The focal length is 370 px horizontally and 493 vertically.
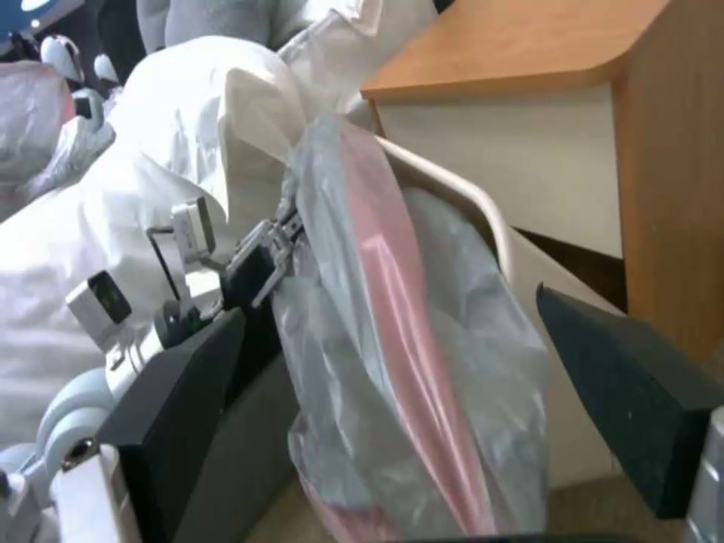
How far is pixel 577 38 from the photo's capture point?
1.086 ft

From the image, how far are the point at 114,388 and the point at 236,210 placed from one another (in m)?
0.270

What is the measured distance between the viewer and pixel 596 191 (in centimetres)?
36.1

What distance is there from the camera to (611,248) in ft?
1.253

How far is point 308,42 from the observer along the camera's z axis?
0.625 m

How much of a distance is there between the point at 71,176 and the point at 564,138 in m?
0.747

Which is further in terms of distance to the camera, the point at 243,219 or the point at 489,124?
the point at 243,219

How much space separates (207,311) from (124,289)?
25.4 cm

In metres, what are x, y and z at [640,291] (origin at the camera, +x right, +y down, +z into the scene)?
(0.298, 0.014, 0.390)

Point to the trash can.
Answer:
(483,219)

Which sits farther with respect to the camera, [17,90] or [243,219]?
[17,90]

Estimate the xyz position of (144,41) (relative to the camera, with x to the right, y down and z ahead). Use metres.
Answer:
(-0.765, -0.611, 1.269)

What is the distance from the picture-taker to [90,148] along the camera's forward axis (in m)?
0.612

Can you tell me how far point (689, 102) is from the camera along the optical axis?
36.1 centimetres

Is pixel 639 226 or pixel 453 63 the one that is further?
pixel 453 63

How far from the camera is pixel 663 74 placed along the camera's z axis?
0.321 metres

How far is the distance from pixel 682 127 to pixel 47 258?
29.42 inches

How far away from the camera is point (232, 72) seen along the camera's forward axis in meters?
0.425
